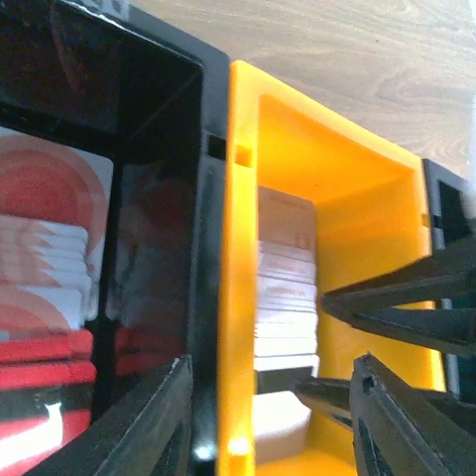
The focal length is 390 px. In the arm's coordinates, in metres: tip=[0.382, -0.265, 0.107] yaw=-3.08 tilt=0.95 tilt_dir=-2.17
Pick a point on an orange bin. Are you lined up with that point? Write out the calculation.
Orange bin: pixel (291, 146)
Spot straight below the gripper: (236, 378)
Gap right in the image ≈ 0.042 m
Gap up in the image ≈ 0.092 m
Image right, in the arm's axes = (cos(yaw), sin(yaw)) = (cos(-3.08), sin(-3.08)) = (-0.998, -0.062)
Image up, in the arm's axes = (-sin(yaw), cos(yaw)) = (0.062, -0.998)
Move = gap right × image right + gap up × image up = 0.042 × (-0.998, -0.062) + 0.092 × (0.062, -0.998) = (-0.036, -0.094) m
Target = tip + move = (0.382, -0.265) + (-0.036, -0.094) = (0.346, -0.359) m
Length of the move = √((-0.036)² + (-0.094)²) = 0.101 m
Lined up (within 0.02 m)? 0.101 ≥ 0.02, so no
